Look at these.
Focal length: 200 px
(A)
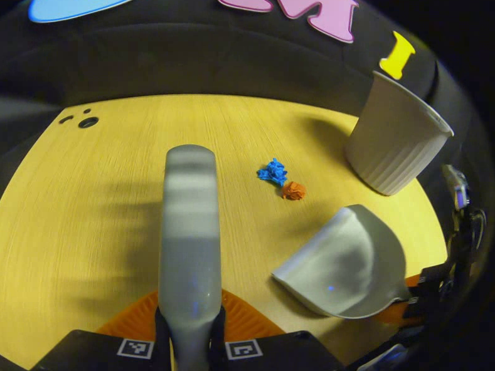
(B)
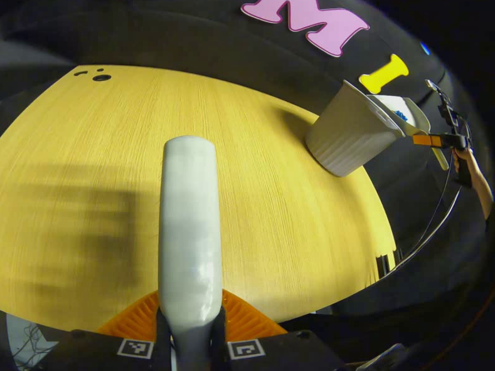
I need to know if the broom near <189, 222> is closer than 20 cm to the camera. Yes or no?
Yes.
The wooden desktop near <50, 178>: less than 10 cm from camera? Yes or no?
No.
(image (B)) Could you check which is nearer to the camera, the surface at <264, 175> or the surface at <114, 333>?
The surface at <114, 333>.
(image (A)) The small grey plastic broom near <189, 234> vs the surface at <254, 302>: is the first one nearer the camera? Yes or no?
Yes.
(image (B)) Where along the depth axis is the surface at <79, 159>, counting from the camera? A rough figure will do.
22 cm.
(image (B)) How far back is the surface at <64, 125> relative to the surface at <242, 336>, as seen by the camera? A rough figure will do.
16 cm.
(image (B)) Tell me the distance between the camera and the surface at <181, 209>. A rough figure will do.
11 cm.
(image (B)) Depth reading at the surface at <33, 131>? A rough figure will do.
19 cm.
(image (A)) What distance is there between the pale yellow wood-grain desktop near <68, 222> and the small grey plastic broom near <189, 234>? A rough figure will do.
22 cm.
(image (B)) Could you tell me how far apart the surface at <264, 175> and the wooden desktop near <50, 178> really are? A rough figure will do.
36 cm.
